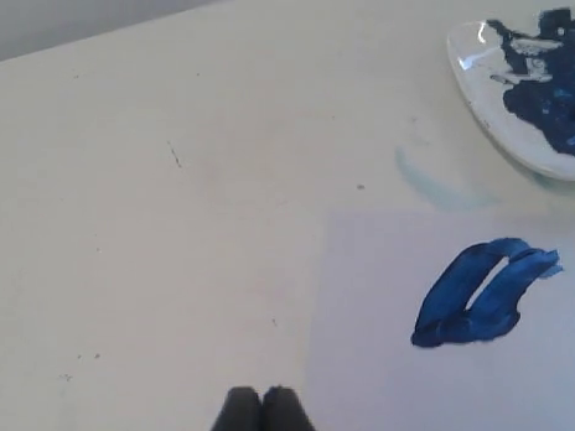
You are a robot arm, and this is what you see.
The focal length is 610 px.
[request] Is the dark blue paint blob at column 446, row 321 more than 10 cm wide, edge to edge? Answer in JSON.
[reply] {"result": false}
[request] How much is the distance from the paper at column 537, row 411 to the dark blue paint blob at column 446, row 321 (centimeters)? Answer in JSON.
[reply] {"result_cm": 7.6}
